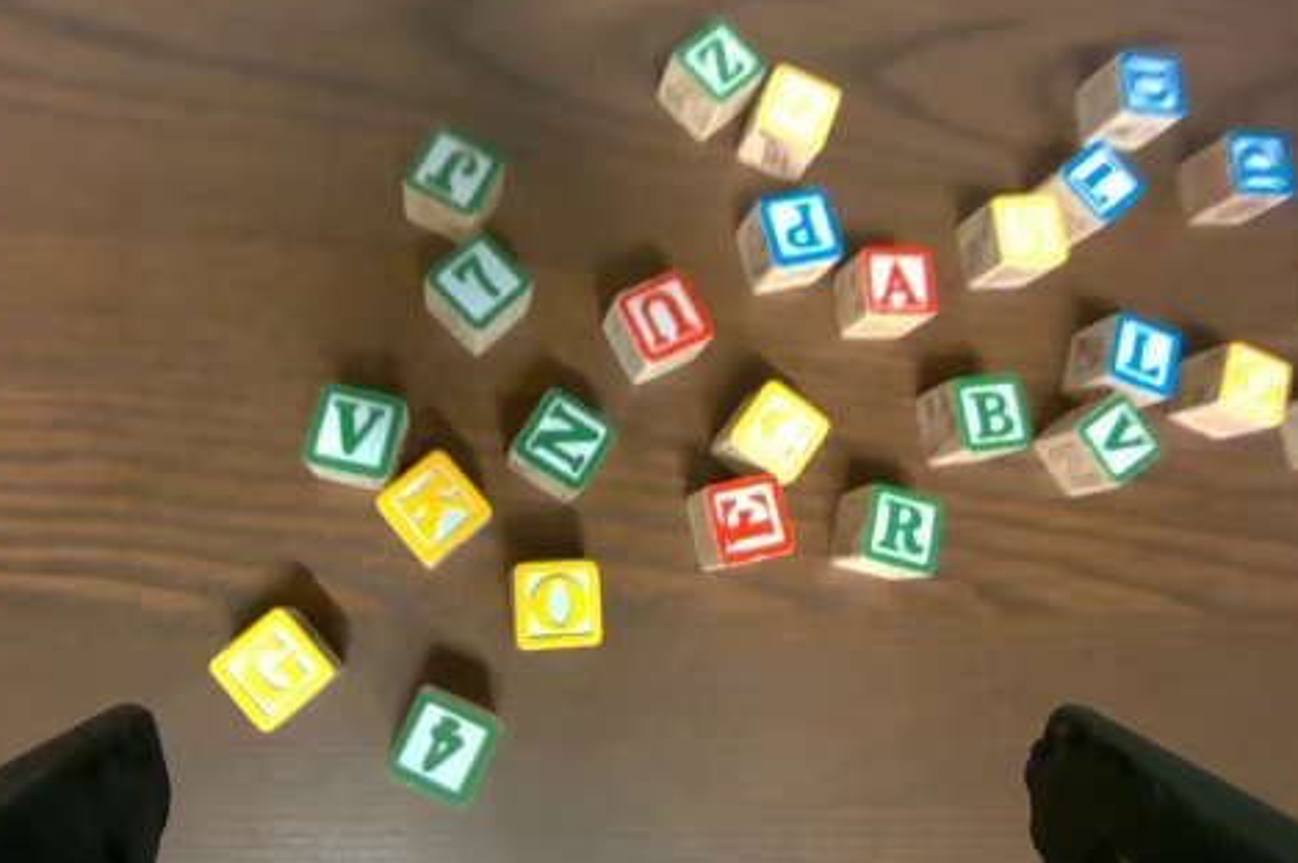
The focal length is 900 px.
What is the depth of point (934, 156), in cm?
41.1
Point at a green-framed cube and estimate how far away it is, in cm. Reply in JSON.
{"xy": [563, 443], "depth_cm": 32.7}
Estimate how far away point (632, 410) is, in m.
0.365
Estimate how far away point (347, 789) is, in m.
0.322
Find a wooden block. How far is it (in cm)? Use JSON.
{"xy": [272, 670], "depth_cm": 29.8}
